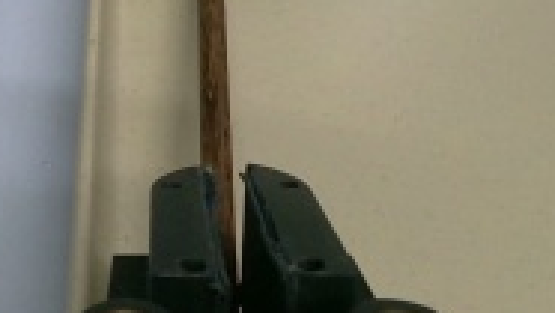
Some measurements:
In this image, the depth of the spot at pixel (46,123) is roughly 13.0 cm.
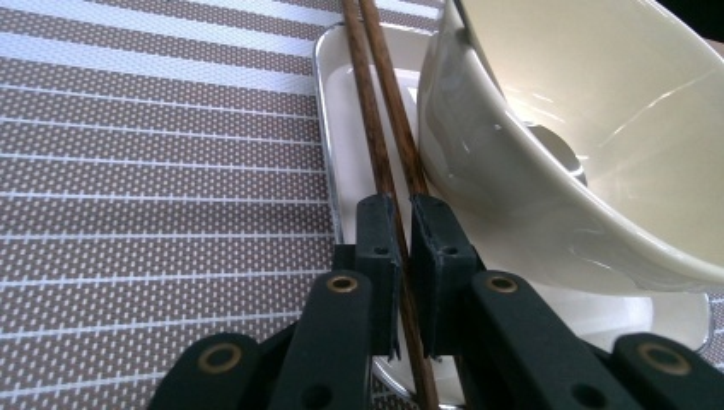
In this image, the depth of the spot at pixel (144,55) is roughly 13.7 cm.
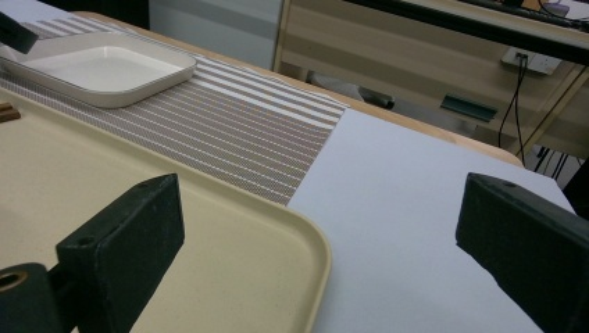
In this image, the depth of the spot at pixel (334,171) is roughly 26.6 cm.
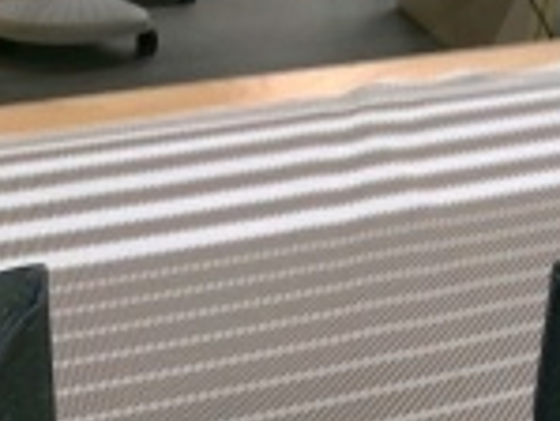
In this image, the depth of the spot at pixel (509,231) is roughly 33.3 cm.
